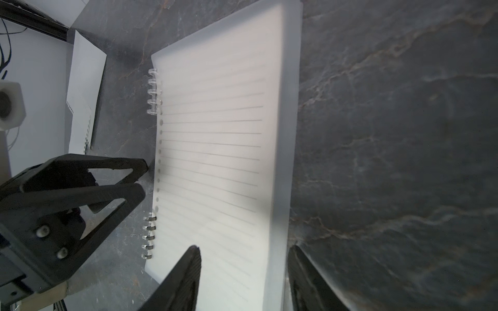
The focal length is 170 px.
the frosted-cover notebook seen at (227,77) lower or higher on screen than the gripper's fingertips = higher
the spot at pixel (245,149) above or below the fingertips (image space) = above
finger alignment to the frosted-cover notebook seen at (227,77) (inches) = left by 1 / up by 3
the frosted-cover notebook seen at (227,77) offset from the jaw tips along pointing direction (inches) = 3
